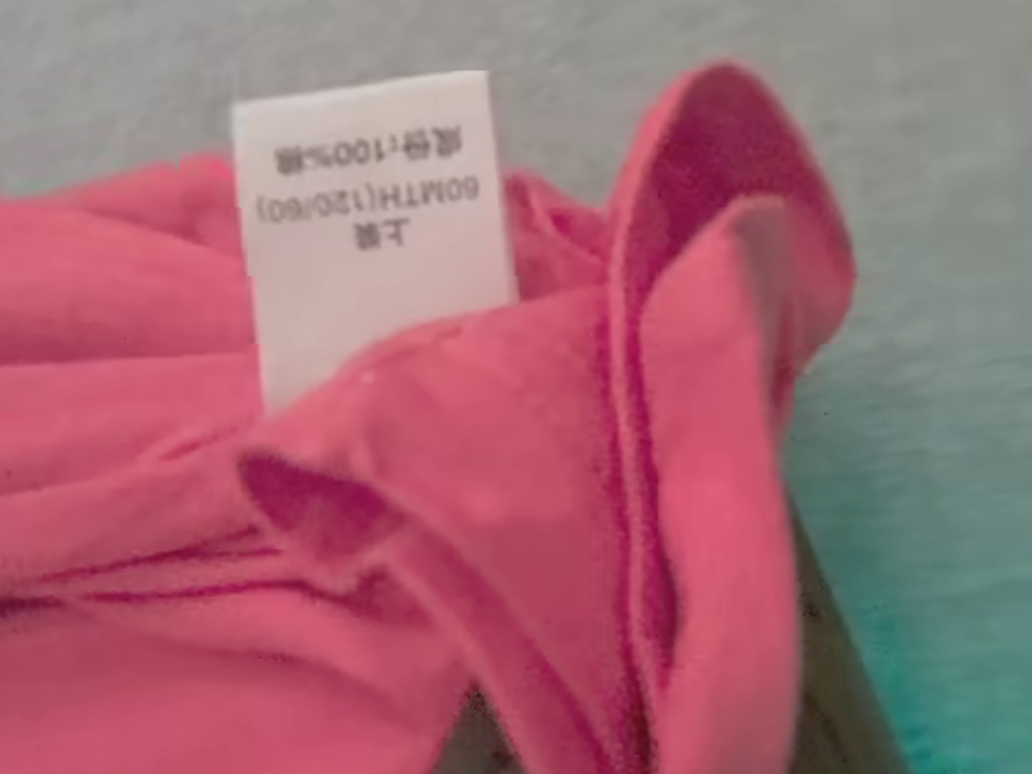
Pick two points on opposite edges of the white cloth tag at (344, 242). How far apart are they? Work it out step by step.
Real size ≈ 2.6 cm
Endpoints: (243, 256), (504, 221)
Apparent size = sqrt((504 - 243)^2 + (256 - 221)^2) = 263 px
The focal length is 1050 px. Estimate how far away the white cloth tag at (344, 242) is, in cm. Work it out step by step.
Distance from the camera = focal length * real size / apparent size = 1050 * 2.6 / 263 = 10.4 cm
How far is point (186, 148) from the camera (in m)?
0.169
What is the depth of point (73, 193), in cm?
15.1
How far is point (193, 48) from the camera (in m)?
0.183
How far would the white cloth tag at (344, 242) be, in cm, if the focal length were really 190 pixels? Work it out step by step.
Distance from the camera = focal length * real size / apparent size = 190 * 2.6 / 263 = 1.9 cm
